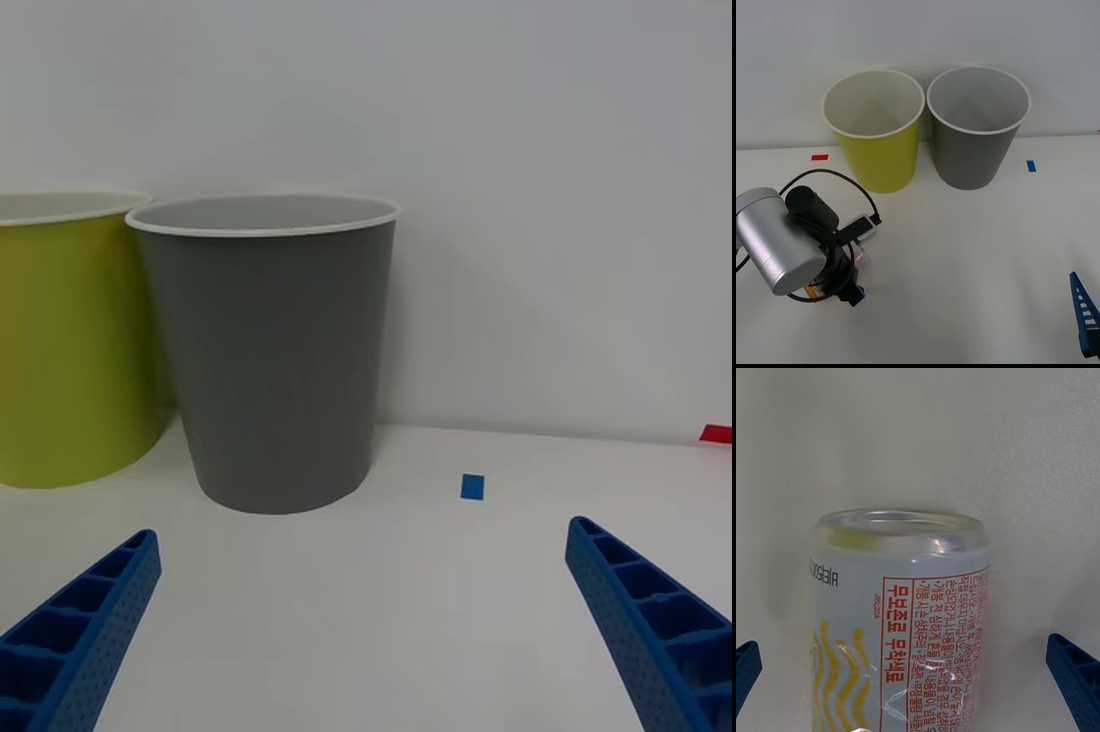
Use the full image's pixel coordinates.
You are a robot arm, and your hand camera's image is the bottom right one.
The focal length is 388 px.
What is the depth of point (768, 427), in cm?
13.5
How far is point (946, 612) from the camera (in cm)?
9.5
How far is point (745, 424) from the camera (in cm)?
13.6
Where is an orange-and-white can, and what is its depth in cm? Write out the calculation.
Pixel: (900, 685)
Edges: (813, 680), (976, 680)
Apparent span = 976 - 813 = 163 px
Real span ≈ 4.5 cm
Depth = focal length * real span / apparent span = 388 * 4.5 / 163 = 10.7 cm
